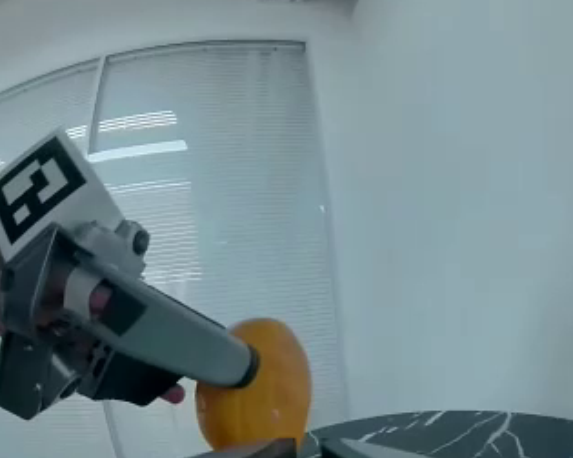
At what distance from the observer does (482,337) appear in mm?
585

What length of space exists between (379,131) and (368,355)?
0.96m

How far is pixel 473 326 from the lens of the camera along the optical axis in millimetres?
619

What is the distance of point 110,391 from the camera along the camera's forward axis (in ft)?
0.52

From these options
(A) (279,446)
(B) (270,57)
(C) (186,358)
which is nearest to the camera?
(A) (279,446)

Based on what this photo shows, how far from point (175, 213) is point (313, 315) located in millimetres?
778

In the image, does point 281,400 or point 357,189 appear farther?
point 357,189

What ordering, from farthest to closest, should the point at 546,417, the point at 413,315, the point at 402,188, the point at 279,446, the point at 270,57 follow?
the point at 270,57
the point at 402,188
the point at 413,315
the point at 546,417
the point at 279,446

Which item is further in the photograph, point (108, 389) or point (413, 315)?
point (413, 315)

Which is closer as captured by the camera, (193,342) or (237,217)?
(193,342)

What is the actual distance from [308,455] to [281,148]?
1.30 meters

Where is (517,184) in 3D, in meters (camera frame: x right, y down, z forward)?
(0.554, -0.142, 0.558)

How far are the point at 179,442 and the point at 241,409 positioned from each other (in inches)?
49.43

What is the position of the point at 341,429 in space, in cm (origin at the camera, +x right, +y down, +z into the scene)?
(10.7, 40.4, 45.1)

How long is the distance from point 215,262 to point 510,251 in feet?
3.54

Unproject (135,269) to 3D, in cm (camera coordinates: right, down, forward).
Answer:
(-11.0, 2.5, 18.9)

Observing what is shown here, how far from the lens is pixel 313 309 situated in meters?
1.20

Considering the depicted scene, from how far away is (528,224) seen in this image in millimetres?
518

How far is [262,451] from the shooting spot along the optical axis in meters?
0.08

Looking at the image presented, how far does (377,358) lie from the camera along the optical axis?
97.7cm

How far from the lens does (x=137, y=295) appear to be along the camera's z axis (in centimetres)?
11.8

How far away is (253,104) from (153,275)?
978mm

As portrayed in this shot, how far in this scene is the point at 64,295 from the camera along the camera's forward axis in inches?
4.76
